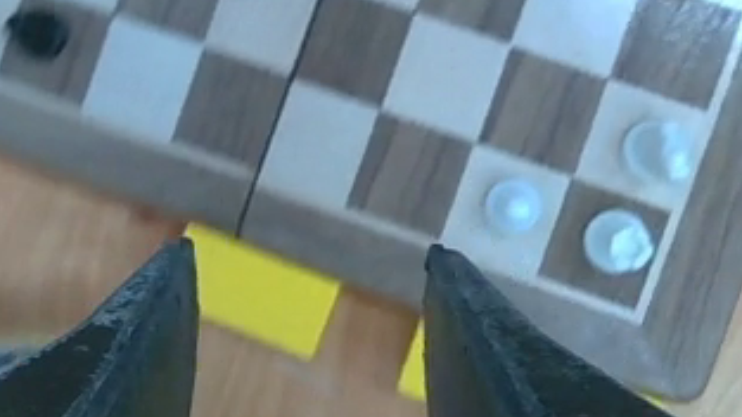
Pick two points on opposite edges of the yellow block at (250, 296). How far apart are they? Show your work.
True span ≈ 2.5 cm
Opposite edges: (237, 331), (268, 255)
Span in the image = √((268 - 237)² + (331 - 255)²) = 82 px
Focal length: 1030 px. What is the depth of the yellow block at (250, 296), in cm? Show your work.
Distance = focal length × true span / span in the image = 1030 × 2.5 / 82 = 31.4 cm
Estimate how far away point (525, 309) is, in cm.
30.1
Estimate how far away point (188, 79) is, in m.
0.31
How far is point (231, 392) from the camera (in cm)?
33.5
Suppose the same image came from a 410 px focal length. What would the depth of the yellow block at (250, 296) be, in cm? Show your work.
Distance = focal length × true span / span in the image = 410 × 2.5 / 82 = 12.5 cm
